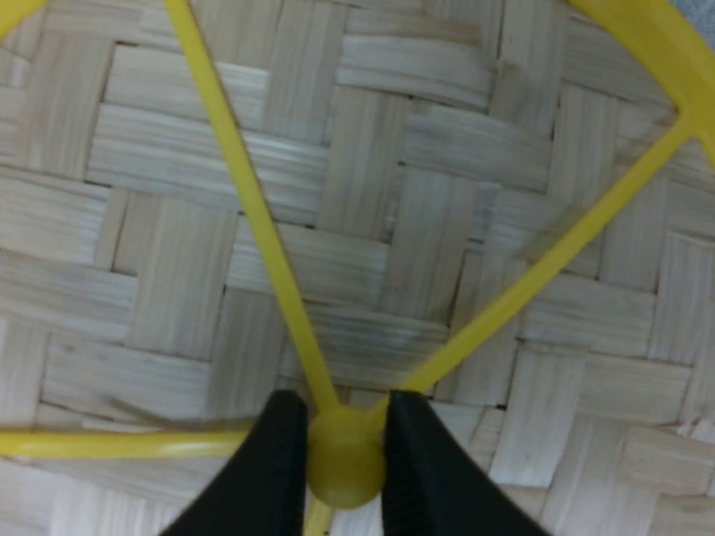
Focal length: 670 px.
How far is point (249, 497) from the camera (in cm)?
8.2
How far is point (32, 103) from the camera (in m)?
0.120
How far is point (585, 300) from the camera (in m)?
0.136
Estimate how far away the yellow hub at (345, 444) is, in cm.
11.2
